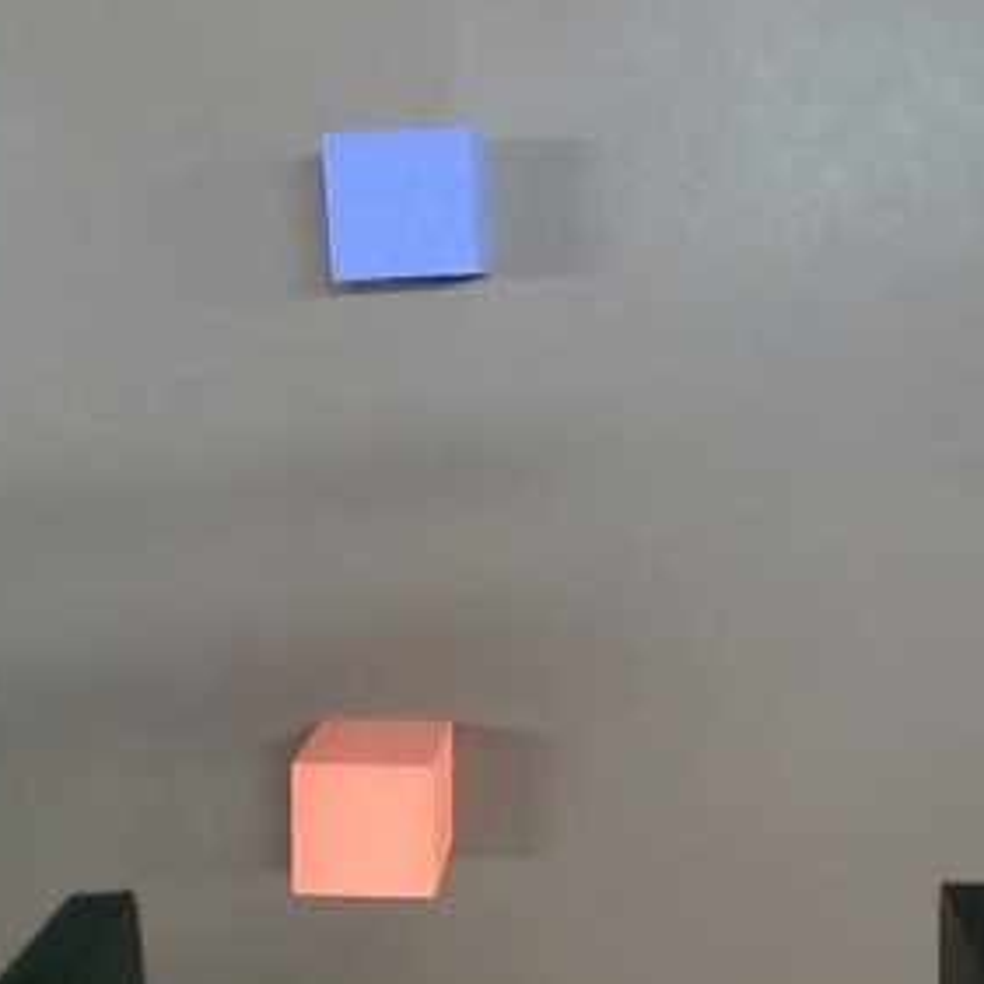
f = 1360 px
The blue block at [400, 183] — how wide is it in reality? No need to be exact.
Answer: 6 cm
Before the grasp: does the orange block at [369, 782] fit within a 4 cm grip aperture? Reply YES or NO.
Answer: NO
